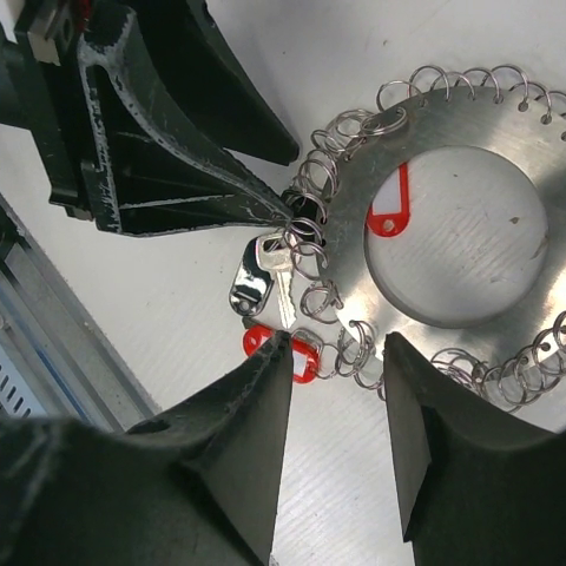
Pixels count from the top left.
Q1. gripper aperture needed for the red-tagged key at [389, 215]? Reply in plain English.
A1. The estimated width of the red-tagged key at [389, 215] is 0.7 inches.

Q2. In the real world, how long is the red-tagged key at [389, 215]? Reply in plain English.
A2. Based on the photo, the length of the red-tagged key at [389, 215] is estimated at 1.2 inches.

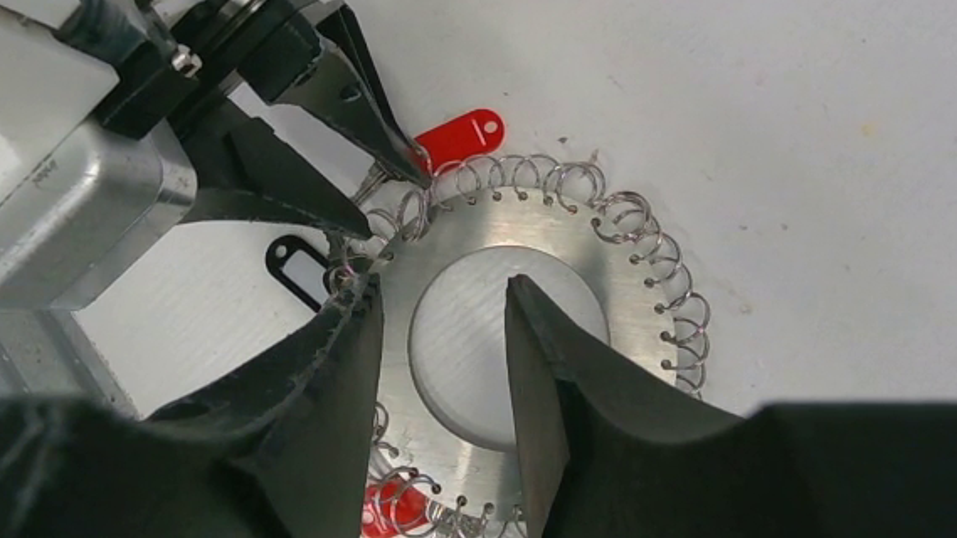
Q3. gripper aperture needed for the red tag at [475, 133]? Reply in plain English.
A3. The estimated width of the red tag at [475, 133] is 0.8 inches.

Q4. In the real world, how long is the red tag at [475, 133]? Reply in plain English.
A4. Based on the photo, the length of the red tag at [475, 133] is estimated at 1.4 inches.

